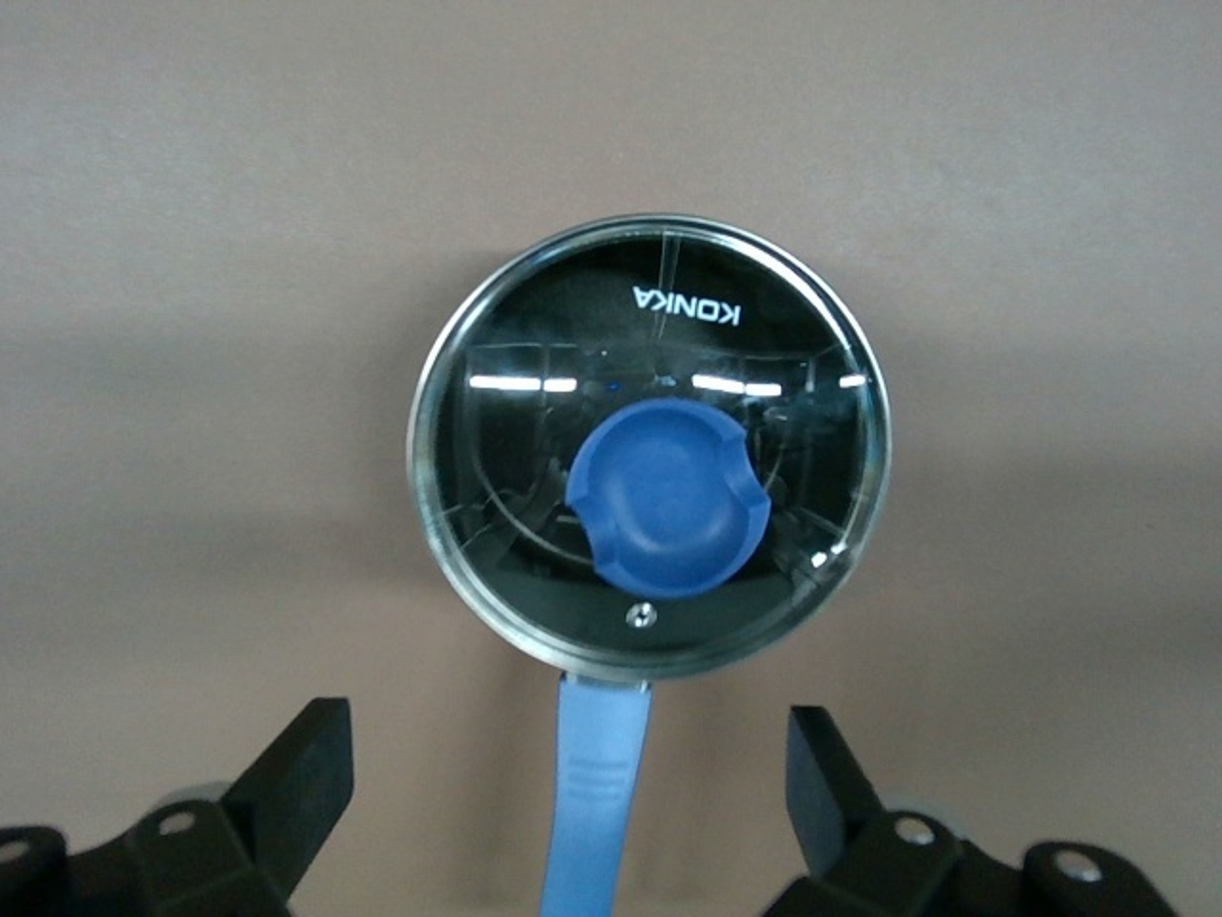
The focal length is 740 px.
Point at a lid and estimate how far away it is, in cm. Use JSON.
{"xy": [652, 430], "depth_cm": 21.8}
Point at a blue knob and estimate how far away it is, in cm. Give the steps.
Position in the image: (673, 507)
Opposite edges: (630, 405), (706, 589)
Size in the image = √((706 - 630)² + (589 - 405)²) = 199 px
Physical size ≈ 6.0 cm
Depth = focal length × physical size / size in the image = 740 × 6.0 / 199 = 22.3 cm
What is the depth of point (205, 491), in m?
0.345
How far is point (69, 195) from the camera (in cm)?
31.0
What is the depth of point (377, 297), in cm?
32.7
